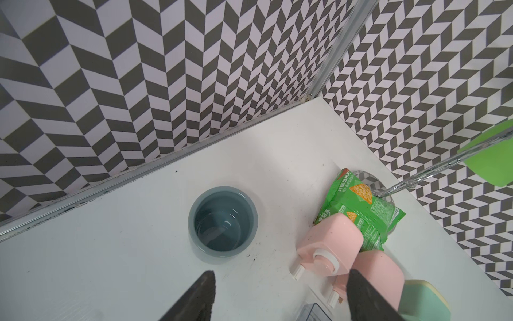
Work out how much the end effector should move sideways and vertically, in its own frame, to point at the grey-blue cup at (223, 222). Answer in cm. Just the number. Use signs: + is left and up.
[+7.2, -9.3]
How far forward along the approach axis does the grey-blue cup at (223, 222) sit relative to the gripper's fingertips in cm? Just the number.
14.4
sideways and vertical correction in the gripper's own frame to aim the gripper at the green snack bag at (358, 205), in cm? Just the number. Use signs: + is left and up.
[-15.3, -10.5]
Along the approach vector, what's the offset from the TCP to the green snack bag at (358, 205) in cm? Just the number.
20.0
